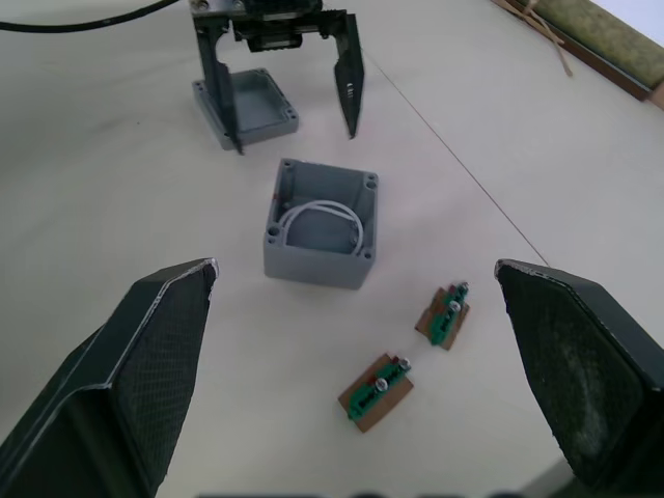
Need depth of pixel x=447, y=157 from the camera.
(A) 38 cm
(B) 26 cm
(A) 38 cm
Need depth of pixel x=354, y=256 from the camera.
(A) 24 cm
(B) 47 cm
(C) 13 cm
(A) 24 cm
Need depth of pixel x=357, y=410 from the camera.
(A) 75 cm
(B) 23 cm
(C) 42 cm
(B) 23 cm
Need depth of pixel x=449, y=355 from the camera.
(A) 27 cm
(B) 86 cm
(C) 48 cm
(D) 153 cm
(A) 27 cm
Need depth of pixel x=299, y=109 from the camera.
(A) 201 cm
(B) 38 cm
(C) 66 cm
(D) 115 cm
(B) 38 cm
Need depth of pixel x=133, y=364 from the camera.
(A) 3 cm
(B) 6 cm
(B) 6 cm
